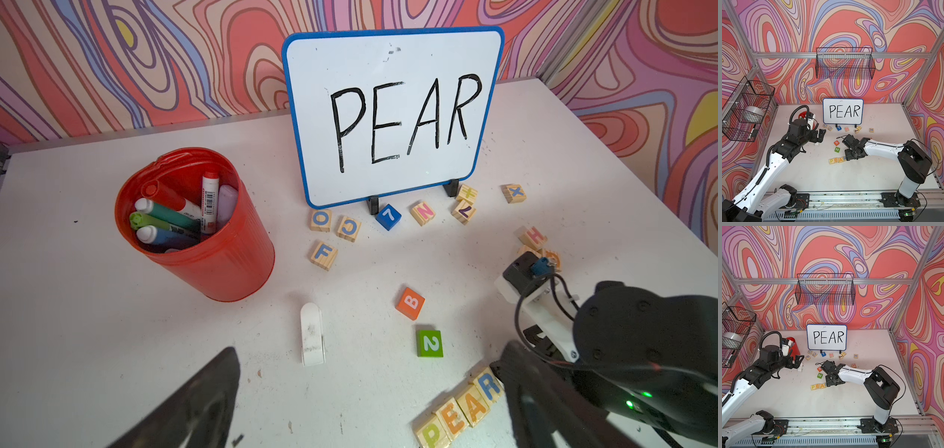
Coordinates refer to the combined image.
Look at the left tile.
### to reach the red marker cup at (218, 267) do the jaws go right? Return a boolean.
false

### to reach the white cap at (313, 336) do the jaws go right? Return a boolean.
false

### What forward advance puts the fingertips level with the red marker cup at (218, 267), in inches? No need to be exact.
The fingertips would draw even with the red marker cup at (218, 267) after a forward move of 5 inches.

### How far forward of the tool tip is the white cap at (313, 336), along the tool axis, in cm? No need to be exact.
Only counting the approach direction, the white cap at (313, 336) is forward of the fingertip plane by 14 centimetres.

